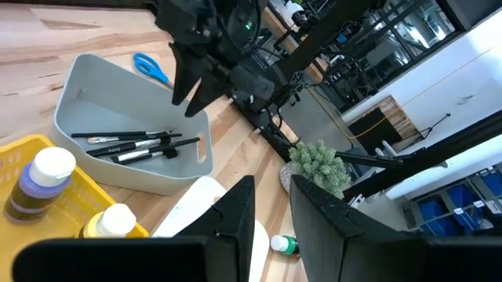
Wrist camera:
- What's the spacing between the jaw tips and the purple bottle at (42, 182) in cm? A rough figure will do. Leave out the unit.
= 20
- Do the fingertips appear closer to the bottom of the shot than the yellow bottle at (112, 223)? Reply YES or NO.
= NO
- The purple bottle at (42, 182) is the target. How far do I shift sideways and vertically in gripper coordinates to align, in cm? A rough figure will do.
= left: 18 / down: 4
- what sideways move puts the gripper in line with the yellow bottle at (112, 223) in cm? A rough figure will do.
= left: 13
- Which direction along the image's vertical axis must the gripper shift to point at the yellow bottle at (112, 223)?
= down
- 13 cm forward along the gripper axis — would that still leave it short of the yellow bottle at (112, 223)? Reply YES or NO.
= NO
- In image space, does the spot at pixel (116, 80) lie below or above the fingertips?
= above
